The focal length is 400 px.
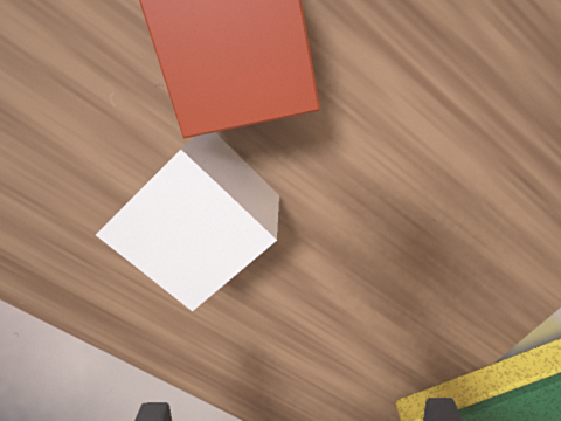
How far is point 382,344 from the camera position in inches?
8.11

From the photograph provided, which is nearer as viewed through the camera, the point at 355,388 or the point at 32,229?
the point at 32,229

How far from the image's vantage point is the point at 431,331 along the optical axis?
20.2cm

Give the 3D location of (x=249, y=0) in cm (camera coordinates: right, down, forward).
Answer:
(-0.8, -5.6, 10.7)

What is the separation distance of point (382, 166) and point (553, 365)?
5.36 inches

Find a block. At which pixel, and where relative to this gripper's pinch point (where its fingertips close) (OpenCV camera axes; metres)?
(233, 61), offset (-0.019, -0.108, -0.011)

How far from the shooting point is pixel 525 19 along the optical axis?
5.70 inches

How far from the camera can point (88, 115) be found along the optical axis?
0.163 m

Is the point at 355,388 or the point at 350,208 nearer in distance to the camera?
the point at 350,208

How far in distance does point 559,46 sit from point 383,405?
197 mm

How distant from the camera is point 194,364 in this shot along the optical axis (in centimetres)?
21.3

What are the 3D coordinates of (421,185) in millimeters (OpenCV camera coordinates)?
(63, -11, 171)

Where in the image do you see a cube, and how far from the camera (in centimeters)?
(196, 221), 13.3 centimeters

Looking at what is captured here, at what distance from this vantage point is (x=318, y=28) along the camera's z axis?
0.148m

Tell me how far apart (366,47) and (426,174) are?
59mm

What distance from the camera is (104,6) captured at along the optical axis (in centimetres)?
14.8

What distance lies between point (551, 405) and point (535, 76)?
157 mm

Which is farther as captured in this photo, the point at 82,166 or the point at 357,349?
the point at 357,349

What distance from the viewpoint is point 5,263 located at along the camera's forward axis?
0.190 meters
